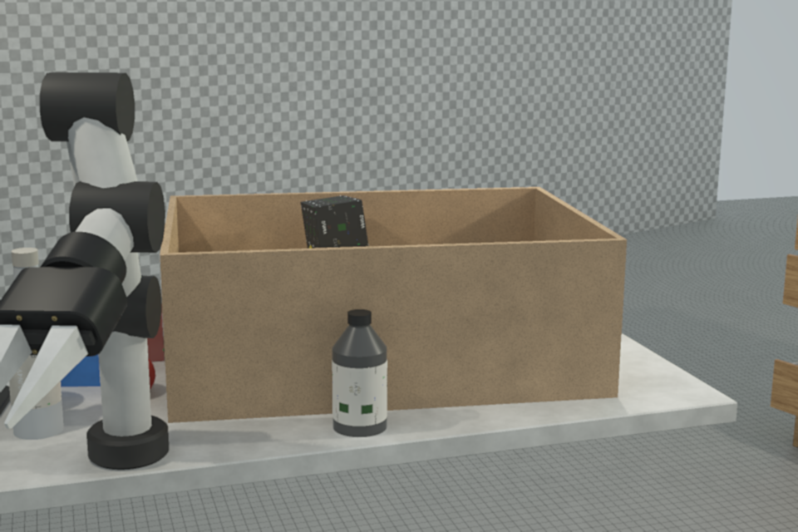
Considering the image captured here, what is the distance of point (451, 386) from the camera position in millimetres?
1463

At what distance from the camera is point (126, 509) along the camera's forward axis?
2.864m

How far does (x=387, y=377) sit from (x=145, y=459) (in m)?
0.333

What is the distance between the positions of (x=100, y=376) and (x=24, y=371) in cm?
12.1

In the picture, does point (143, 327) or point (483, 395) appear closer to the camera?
point (143, 327)

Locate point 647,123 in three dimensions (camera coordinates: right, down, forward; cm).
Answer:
(135.4, -77.5, 602.9)

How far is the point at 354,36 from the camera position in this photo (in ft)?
15.805

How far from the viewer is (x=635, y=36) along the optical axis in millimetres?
5838

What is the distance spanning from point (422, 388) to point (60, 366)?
60.9cm

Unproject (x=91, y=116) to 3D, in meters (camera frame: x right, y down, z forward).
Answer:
(-0.308, -0.150, 1.112)

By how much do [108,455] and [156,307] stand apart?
0.580 ft

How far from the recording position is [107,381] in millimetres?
1268

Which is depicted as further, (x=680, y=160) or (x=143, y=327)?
(x=680, y=160)

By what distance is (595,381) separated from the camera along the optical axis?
1.496 meters

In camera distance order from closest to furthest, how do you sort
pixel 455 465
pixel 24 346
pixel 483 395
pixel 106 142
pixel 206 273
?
1. pixel 24 346
2. pixel 106 142
3. pixel 206 273
4. pixel 483 395
5. pixel 455 465

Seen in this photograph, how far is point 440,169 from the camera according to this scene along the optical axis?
5248 mm

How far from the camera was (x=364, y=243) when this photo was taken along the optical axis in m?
1.536

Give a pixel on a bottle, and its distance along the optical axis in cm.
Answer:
(359, 379), 135.1 cm
